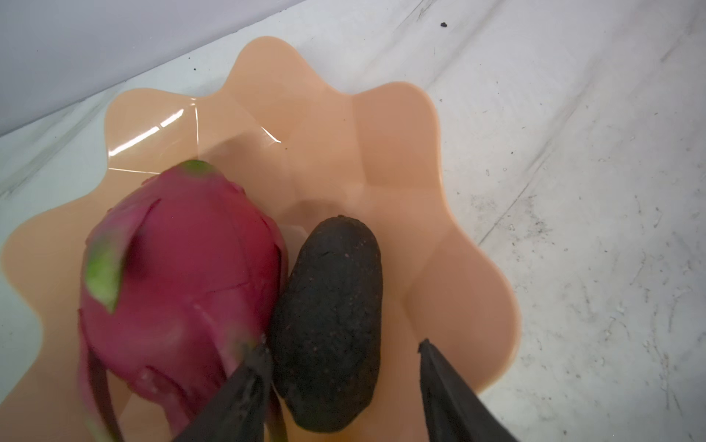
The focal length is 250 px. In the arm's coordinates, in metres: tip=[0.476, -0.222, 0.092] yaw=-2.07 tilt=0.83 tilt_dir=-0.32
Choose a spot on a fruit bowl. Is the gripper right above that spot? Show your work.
Fruit bowl: at (322, 152)
Going straight down, the gripper lands at: (349, 357)
Offset right in the picture ≈ -0.021 m
Offset up in the picture ≈ 0.108 m
Picture right, in the arm's axes = (cos(yaw), sin(yaw)) = (cos(-2.07), sin(-2.07)) = (-0.479, -0.878)
Picture up, in the arm's axes = (-sin(yaw), cos(yaw)) = (0.878, -0.479)
Move = offset right * picture right + offset up * picture up = -0.021 * (-0.479, -0.878) + 0.108 * (0.878, -0.479) = (0.105, -0.033) m
Target = tip + move = (0.476, -0.222) + (0.105, -0.033) = (0.581, -0.255) m
Distance to move = sqrt(0.105^2 + (-0.033)^2) = 0.110 m
Lined up (within 0.02 m)? 0.110 >= 0.02, so no
